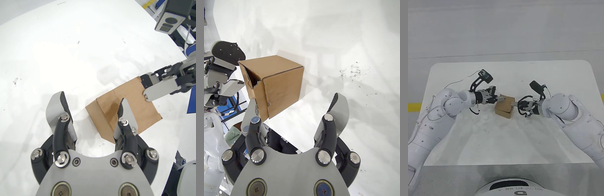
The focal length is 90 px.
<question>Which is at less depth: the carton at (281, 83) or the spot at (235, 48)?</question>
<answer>The carton at (281, 83).</answer>
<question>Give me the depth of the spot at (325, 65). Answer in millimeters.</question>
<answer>130 mm.</answer>
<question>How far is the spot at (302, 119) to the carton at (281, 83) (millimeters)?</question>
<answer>131 mm.</answer>
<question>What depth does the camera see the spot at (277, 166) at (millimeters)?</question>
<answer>52 mm.</answer>
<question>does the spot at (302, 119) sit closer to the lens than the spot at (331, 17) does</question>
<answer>No.</answer>
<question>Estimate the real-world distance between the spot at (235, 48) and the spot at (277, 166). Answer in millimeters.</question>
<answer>222 mm.</answer>
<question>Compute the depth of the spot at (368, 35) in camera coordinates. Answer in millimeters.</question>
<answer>86 mm.</answer>
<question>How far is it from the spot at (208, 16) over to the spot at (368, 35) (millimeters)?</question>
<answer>4133 mm.</answer>
